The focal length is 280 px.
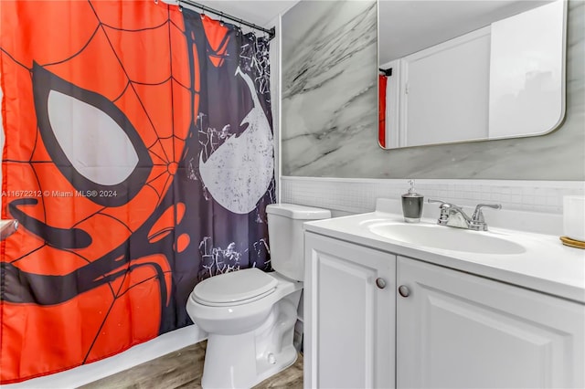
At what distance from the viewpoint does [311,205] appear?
1717 mm

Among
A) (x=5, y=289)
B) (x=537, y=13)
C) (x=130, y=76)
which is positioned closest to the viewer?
(x=537, y=13)

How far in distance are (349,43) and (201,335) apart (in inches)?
75.3

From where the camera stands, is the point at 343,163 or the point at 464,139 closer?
the point at 464,139

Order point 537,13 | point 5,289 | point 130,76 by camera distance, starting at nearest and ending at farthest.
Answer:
point 537,13 → point 5,289 → point 130,76

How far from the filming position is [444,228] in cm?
96

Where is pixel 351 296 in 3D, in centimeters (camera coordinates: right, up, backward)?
(18, -31, -85)

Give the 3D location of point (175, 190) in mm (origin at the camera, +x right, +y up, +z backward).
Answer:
(-647, 23, -1534)

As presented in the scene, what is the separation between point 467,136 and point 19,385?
2.17m

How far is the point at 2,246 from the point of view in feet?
3.73

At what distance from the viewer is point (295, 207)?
63.7 inches

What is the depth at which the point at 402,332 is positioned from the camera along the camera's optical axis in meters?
0.72

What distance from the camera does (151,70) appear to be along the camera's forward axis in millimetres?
1444

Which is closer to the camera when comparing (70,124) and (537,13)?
(537,13)

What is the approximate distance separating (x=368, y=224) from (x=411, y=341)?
423 mm

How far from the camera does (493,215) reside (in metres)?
0.96

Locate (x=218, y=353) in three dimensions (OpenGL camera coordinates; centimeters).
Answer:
(-36, -77, -133)

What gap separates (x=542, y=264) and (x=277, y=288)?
44.1 inches

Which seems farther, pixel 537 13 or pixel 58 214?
pixel 58 214

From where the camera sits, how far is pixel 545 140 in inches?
34.2

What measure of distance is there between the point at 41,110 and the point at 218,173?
837mm

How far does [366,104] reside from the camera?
138 centimetres

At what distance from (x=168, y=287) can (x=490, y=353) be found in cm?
145
